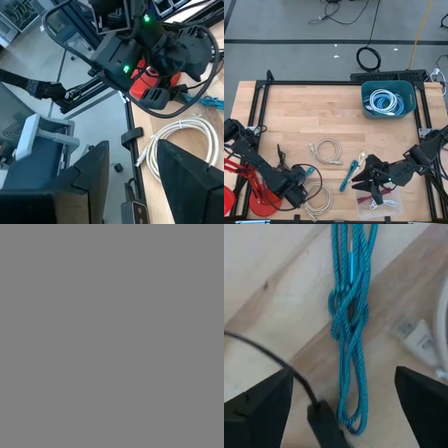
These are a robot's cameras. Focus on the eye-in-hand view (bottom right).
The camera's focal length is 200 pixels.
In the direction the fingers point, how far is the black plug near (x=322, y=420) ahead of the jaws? 0.3 inches
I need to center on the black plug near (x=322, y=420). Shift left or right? left
